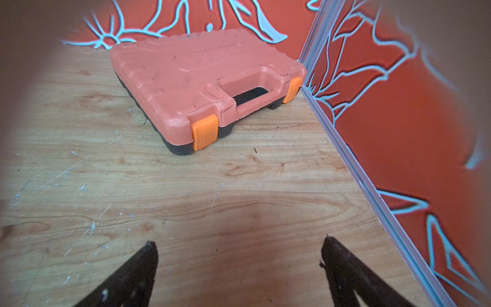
TCP line-up move for the closed orange case seen at (x=202, y=79) (millimeters; use signs: + is right and up) = [-52, +63]
forward distance from the jaw tips along the tool axis to the closed orange case seen at (x=202, y=79) (millimeters) = 181
